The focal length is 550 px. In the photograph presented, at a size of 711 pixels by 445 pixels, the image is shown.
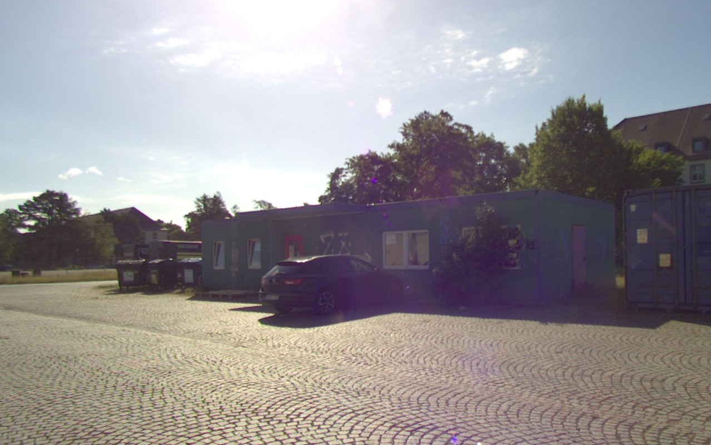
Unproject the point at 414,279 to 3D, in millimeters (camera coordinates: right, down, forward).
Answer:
(1816, 1693, 16669)

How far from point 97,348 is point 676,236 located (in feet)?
38.6

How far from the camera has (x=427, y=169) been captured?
45.9 meters

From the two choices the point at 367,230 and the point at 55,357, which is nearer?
the point at 55,357

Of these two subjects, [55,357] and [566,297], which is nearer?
[55,357]

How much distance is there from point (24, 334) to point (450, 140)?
116ft

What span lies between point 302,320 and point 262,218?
6.36 meters

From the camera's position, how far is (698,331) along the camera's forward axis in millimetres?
9413

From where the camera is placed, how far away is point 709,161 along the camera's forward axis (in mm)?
59717

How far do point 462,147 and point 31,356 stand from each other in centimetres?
4027

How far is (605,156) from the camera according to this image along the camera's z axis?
124ft

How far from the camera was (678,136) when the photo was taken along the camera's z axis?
66.1 metres

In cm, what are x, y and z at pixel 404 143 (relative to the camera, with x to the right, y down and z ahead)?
(412, -633, 4606)

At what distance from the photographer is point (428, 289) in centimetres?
1512

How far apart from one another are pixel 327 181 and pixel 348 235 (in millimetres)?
28880

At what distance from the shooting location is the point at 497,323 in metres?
11.6

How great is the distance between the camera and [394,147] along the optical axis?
46.1 m

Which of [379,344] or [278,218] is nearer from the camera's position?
[379,344]

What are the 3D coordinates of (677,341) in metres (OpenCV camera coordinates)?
(5.23, 1.88, 8.58)

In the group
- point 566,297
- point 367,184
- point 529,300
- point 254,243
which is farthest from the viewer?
point 367,184

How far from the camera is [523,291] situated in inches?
559

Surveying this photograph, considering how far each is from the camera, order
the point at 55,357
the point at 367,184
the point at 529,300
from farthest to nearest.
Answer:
the point at 367,184
the point at 529,300
the point at 55,357

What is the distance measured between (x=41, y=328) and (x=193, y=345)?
631 centimetres
